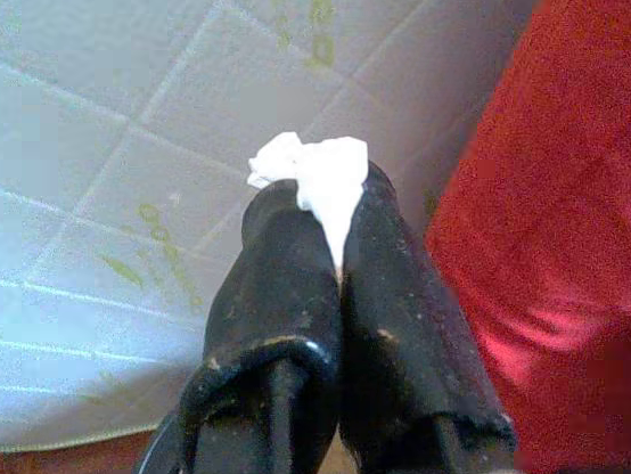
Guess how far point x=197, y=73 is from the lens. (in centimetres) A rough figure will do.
27 cm.
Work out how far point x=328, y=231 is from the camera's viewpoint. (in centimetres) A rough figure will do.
7 cm.
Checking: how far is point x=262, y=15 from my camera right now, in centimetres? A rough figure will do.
25 cm.
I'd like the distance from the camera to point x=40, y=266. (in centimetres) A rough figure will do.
37 cm.
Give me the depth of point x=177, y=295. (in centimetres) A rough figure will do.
44 cm.
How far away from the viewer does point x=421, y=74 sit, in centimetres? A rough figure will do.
30 cm.
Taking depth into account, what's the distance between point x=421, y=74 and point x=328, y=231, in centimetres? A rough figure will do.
27 cm.
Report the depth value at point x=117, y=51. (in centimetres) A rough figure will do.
25 cm.
